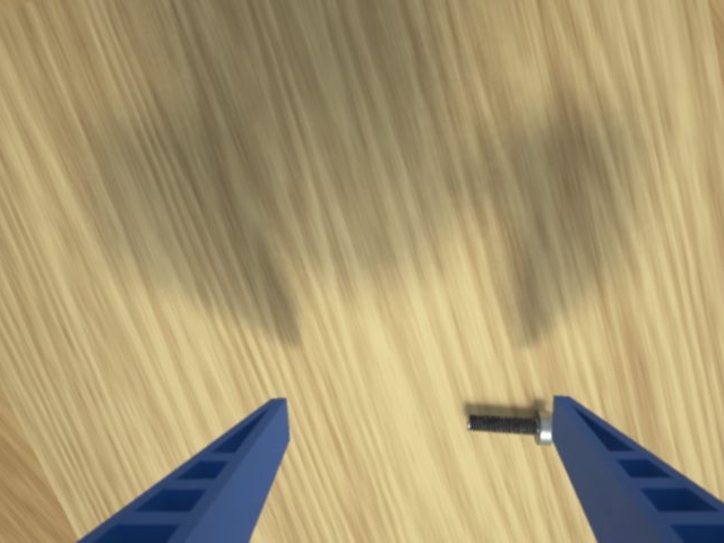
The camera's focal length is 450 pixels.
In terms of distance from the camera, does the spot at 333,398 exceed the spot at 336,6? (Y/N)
Y.

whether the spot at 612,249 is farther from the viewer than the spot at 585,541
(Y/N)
N.

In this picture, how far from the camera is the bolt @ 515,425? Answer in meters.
Around 0.143 m.

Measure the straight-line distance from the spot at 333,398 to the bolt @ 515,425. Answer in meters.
Around 0.063 m.

